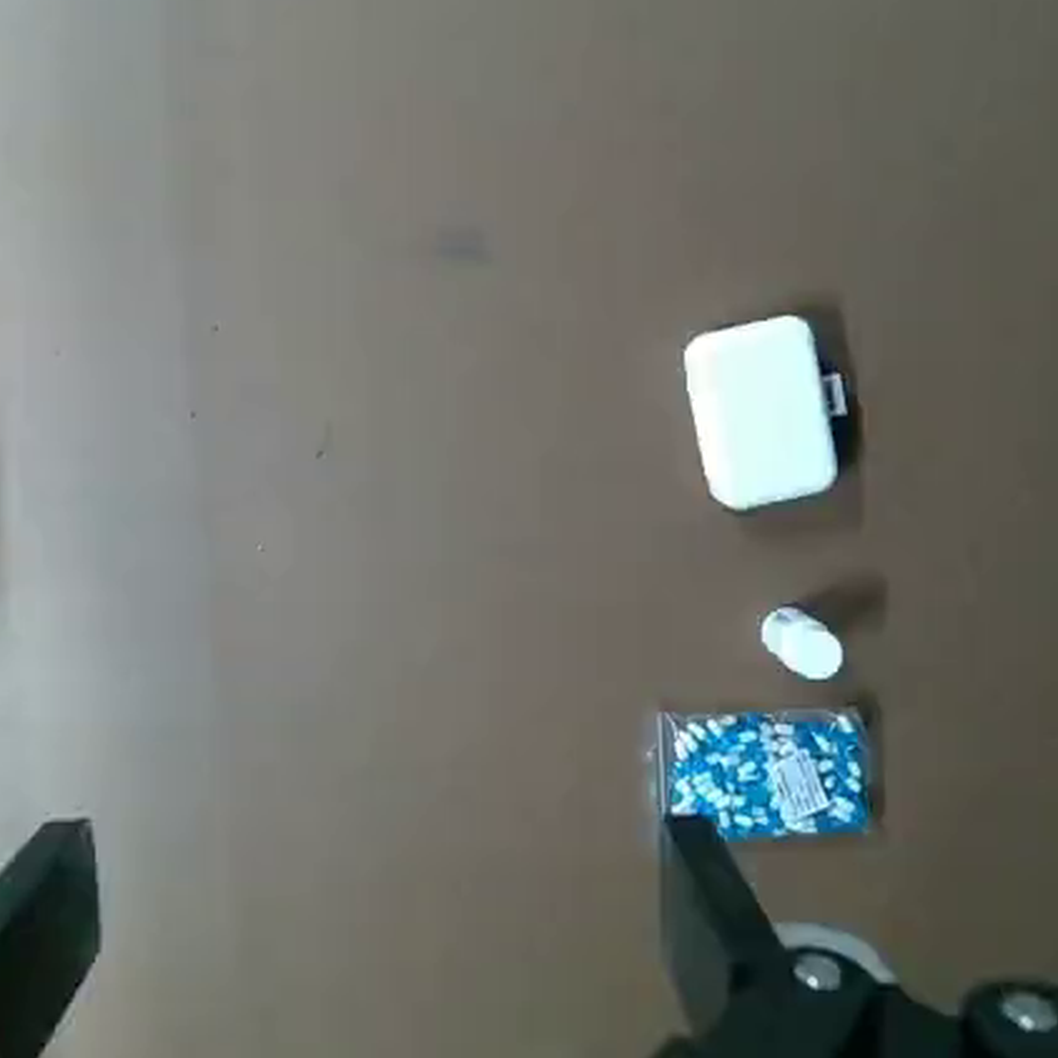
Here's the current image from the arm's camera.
**Determine the length of the small white box at 755,392. A rough figure will do. Spell it out.**
four inches

**I'd like the real length of the blue packet at 773,775, please. A rough figure will do. Spell it out.**
five inches

**Estimate the real-world distance between the small white box at 755,392 and the blue packet at 773,775. A rough figure will do. Spell it out.**
ten inches

**i need the depth for the blue packet at 773,775
A rough figure will do. Spell it out.**
twenty-five inches

**Report the depth value at the small white box at 755,392. A rough figure will do. Spell it out.**
twenty-three inches

**will need to grip the small white box at 755,392, how wide is it
A rough figure will do. Spell it out.**
three inches

**how far away is the small white vial at 796,638 from the camera in this shot
A rough figure will do. Spell it out.**
twenty-three inches

